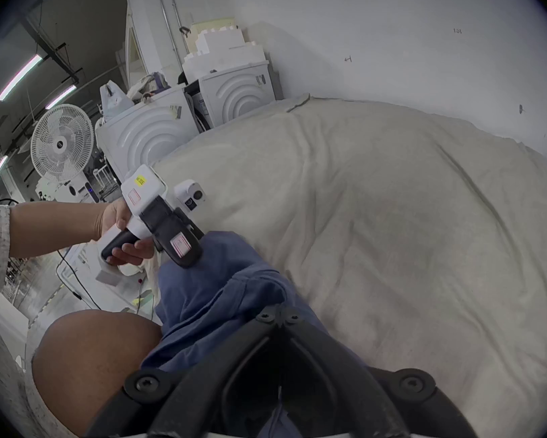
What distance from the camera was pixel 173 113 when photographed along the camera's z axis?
0.897 meters

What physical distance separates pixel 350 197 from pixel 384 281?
0.147 metres

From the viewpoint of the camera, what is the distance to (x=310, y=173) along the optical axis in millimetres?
364

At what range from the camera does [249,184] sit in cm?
39.7

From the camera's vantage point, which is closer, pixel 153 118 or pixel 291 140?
pixel 291 140

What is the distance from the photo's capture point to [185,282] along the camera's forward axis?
0.185 meters

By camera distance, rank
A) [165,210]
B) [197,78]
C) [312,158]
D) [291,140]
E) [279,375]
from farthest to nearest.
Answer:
[197,78], [291,140], [312,158], [165,210], [279,375]

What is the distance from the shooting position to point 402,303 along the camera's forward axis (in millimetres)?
155

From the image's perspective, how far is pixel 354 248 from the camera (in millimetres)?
221

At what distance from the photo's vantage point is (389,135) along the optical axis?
42.5cm

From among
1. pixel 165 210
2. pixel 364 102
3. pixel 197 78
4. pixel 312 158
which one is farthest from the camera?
pixel 197 78

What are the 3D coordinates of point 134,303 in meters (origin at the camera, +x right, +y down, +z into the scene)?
(-0.787, 0.470, 0.822)

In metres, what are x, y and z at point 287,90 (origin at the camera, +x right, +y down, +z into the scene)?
(0.102, -1.024, 1.312)

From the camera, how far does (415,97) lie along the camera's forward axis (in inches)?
26.27

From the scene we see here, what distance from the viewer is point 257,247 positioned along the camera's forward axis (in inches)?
10.46

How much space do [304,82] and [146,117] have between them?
1067mm

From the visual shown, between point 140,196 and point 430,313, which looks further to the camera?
point 140,196

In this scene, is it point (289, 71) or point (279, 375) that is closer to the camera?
point (279, 375)

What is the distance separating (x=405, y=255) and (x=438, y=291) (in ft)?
0.199

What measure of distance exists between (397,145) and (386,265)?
1.118 ft

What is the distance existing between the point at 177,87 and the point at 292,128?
0.801 metres

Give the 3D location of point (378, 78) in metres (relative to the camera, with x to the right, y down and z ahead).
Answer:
(0.566, -0.777, 0.758)

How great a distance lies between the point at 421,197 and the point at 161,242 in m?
0.374
